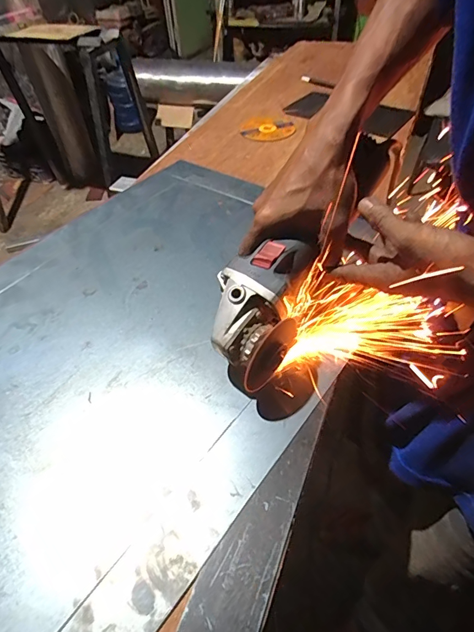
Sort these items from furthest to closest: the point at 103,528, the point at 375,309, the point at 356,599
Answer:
the point at 356,599 > the point at 375,309 > the point at 103,528

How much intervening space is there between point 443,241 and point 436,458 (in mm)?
237

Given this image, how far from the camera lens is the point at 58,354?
0.423m

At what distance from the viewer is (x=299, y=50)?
121.9cm

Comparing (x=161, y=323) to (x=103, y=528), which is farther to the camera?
(x=161, y=323)

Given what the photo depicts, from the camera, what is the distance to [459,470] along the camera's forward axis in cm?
40.5

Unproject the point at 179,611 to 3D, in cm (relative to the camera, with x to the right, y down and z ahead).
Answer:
(-3.7, 19.2, 27.1)

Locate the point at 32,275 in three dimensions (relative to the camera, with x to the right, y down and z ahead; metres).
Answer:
(-0.253, -0.050, 0.515)

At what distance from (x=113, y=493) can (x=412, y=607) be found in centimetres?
54.4

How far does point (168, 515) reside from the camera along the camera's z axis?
0.314 m

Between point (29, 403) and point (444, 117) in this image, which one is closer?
point (29, 403)

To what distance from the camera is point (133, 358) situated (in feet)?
1.354

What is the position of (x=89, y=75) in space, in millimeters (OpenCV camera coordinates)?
(-598, -975, 1683)

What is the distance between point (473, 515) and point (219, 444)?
10.34 inches

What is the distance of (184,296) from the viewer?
472mm

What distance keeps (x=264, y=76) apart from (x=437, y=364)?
0.950 meters

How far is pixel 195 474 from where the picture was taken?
334 mm

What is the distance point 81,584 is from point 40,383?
0.184m

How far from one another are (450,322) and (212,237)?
0.305m

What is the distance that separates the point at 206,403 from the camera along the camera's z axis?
375mm

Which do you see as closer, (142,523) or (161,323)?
(142,523)

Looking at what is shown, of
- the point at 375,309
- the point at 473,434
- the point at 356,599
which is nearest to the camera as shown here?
the point at 473,434

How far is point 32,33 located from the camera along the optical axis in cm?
185.4
